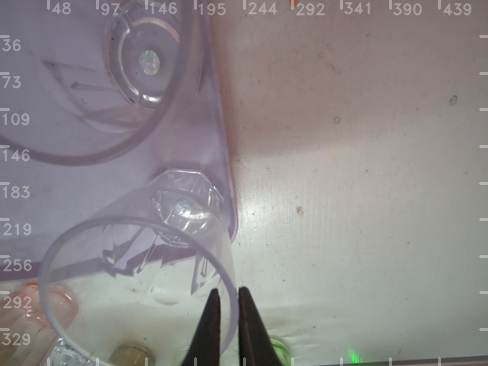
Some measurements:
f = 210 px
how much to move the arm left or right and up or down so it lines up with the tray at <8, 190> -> 17.9 centimetres to the left; 0.5 centimetres up.
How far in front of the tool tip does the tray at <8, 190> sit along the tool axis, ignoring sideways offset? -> 9.0 centimetres.
